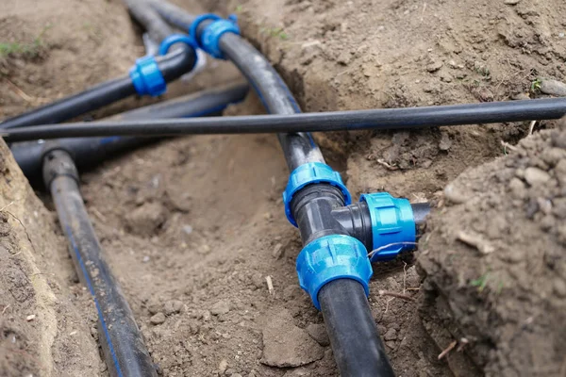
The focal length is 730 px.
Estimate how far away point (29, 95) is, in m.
1.558
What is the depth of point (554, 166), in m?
0.868
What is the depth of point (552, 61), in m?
1.105
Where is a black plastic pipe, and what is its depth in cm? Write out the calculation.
Pixel: (122, 143)
Endpoints: (20, 166), (246, 89)
Size in the image = √((246 − 20)² + (166 − 89)²) = 239 px
Actual size ≈ 50.0 cm
Distance from the camera = focal length × actual size / size in the image = 730 × 50.0 / 239 = 152.7 cm
